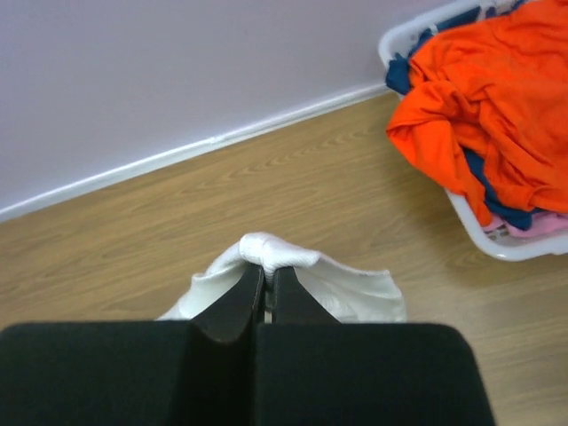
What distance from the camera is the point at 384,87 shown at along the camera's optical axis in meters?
0.571

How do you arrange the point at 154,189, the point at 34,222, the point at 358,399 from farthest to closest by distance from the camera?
1. the point at 34,222
2. the point at 154,189
3. the point at 358,399

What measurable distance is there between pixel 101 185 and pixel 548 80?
2.344 ft

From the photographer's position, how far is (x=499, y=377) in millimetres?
390

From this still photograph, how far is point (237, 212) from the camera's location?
56.0 centimetres

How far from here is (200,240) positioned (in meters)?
0.558

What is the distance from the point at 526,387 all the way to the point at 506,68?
36.9cm

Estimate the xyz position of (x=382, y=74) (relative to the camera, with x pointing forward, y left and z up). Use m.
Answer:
(0.565, -0.156, 0.229)

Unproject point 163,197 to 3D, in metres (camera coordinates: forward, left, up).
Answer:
(0.610, 0.215, 0.030)

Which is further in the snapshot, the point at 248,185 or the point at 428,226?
the point at 248,185

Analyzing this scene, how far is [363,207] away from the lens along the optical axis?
507 millimetres

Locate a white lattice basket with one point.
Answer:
[493, 241]

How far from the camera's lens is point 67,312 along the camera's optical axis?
0.574m

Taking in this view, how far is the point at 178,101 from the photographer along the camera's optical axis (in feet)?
1.793

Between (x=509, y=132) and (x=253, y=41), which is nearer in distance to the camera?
(x=509, y=132)

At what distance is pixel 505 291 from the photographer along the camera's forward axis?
1.379ft

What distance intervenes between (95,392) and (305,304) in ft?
0.211

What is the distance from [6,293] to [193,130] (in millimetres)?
450
